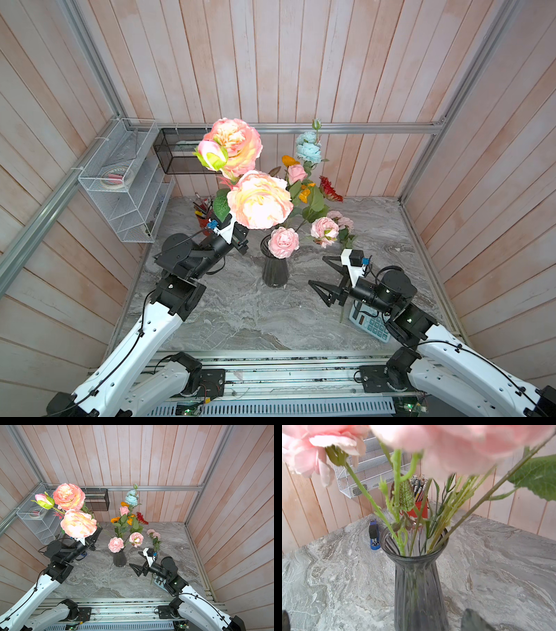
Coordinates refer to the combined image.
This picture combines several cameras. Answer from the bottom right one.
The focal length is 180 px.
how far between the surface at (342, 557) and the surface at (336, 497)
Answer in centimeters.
28.9 cm.
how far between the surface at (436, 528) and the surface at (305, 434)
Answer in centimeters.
20.8 cm.
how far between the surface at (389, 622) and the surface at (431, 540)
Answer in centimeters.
22.4 cm.
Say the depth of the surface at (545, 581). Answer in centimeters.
47.7 cm.
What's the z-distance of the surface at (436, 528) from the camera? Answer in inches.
10.8 in.
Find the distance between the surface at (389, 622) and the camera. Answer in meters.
0.387 m.
